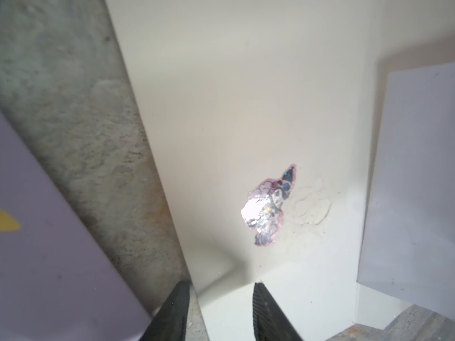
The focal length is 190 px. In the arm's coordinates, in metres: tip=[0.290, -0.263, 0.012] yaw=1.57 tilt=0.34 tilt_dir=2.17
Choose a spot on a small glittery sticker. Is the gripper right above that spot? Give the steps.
Small glittery sticker: at (262, 211)
Where the gripper would land: (216, 283)
Error right in the picture ≈ 0.023 m
Error up in the picture ≈ 0.036 m
Picture right, in the arm's axes = (cos(yaw), sin(yaw)) = (cos(1.57), sin(1.57)) = (0.001, 1.000)
Picture up, in the arm's axes = (-sin(yaw), cos(yaw)) = (-1.000, 0.001)
Move = error right × picture right + error up × picture up = 0.023 × (0.001, 1.000) + 0.036 × (-1.000, 0.001) = (-0.036, 0.023) m
New position = tip + move = (0.290, -0.263) + (-0.036, 0.023) = (0.254, -0.240) m
Distance to move = √((-0.036)² + 0.023²) = 0.043 m
Lined up (within 0.02 m)? 0.043 ≥ 0.02, so no
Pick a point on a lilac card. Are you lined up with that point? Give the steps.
Lilac card: at (41, 287)
Where the gripper would land: (216, 283)
Error right in the picture ≈ -0.071 m
Error up in the picture ≈ 0.018 m, ignoring height (the point only appears below the landing spot because of the viewpoint)
Picture right, in the arm's axes = (cos(yaw), sin(yaw)) = (cos(1.57), sin(1.57)) = (0.001, 1.000)
Picture up, in the arm's axes = (-sin(yaw), cos(yaw)) = (-1.000, 0.001)
Move = error right × picture right + error up × picture up = -0.071 × (0.001, 1.000) + 0.018 × (-1.000, 0.001) = (-0.018, -0.071) m
New position = tip + move = (0.290, -0.263) + (-0.018, -0.071) = (0.272, -0.334) m
Distance to move = √((-0.018)² + (-0.071)²) = 0.073 m
Lined up (within 0.02 m)? 0.073 ≥ 0.02, so no
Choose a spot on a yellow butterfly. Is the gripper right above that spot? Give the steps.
Yellow butterfly: at (0, 222)
Where the gripper would land: (216, 283)
Error right in the picture ≈ -0.076 m
Error up in the picture ≈ 0.045 m
Picture right, in the arm's axes = (cos(yaw), sin(yaw)) = (cos(1.57), sin(1.57)) = (0.001, 1.000)
Picture up, in the arm's axes = (-sin(yaw), cos(yaw)) = (-1.000, 0.001)
Move = error right × picture right + error up × picture up = -0.076 × (0.001, 1.000) + 0.045 × (-1.000, 0.001) = (-0.045, -0.076) m
New position = tip + move = (0.290, -0.263) + (-0.045, -0.076) = (0.245, -0.339) m
Distance to move = √((-0.045)² + (-0.076)²) = 0.088 m
Lined up (within 0.02 m)? 0.088 ≥ 0.02, so no
